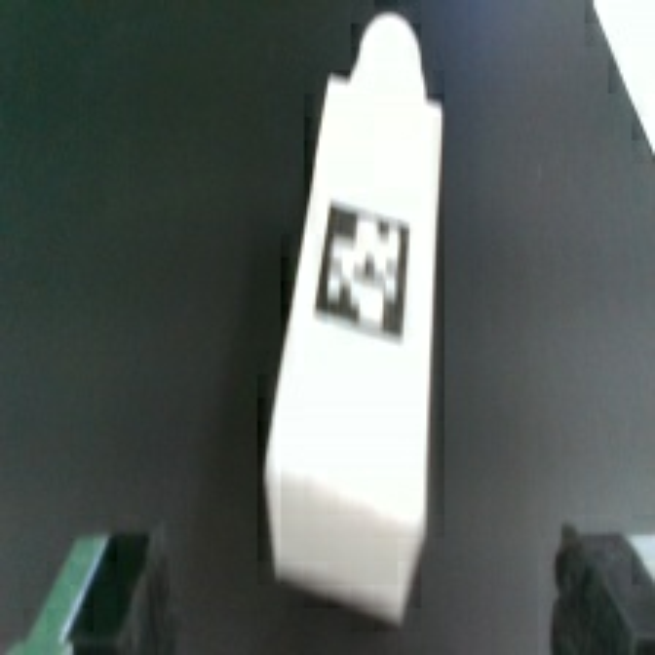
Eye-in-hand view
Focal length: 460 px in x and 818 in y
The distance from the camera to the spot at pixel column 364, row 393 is 9 cm.
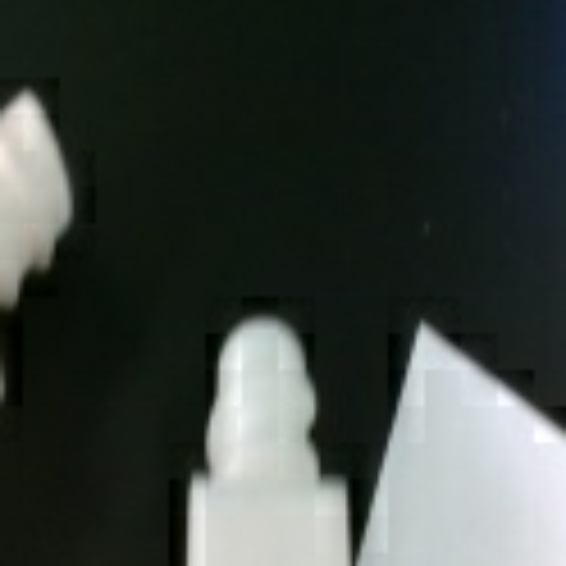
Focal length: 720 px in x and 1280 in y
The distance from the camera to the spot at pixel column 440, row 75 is 23 cm.
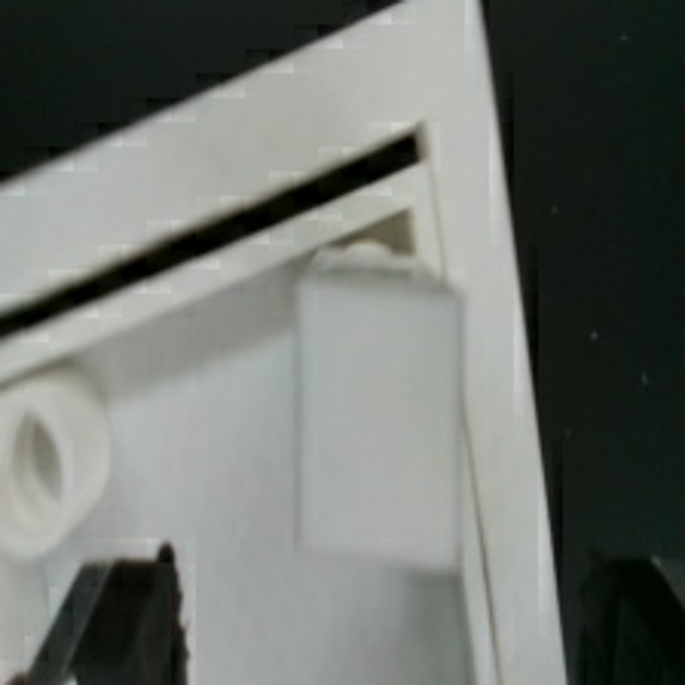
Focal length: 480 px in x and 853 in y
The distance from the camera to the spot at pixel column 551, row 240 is 18 cm.
